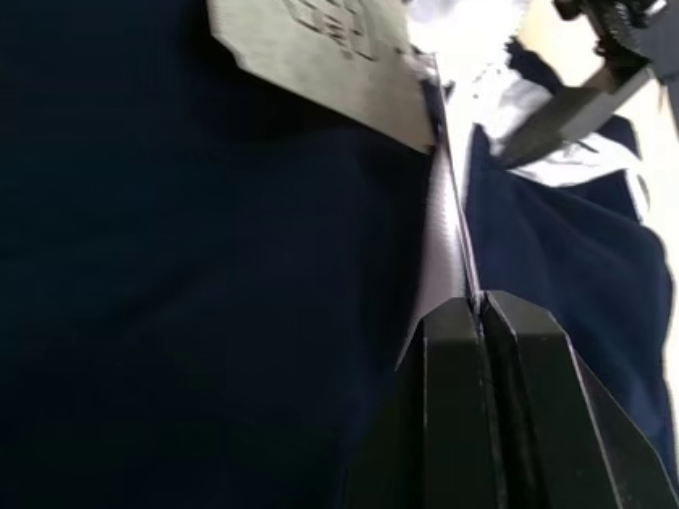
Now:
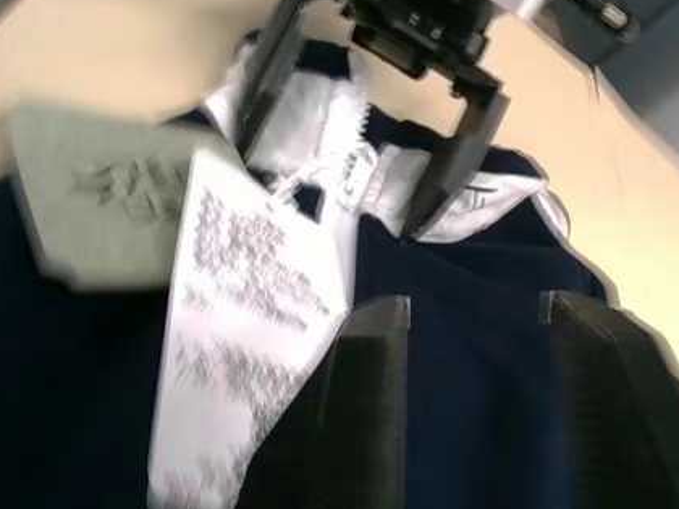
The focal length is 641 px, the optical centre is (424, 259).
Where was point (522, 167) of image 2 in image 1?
[629, 142]
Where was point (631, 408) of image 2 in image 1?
on the gripper
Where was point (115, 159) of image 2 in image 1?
out of view
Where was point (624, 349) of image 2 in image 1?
on the gripper
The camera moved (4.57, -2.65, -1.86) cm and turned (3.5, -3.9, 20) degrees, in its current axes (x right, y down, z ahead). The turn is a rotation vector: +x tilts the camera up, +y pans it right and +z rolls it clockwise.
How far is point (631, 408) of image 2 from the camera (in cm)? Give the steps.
Match in image 1: it moves with the camera, so can't triangulate
Depth ≈ 6.8 cm
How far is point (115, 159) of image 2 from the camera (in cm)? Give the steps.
Match in image 1: out of view, so can't triangulate
Depth ≈ 18.7 cm
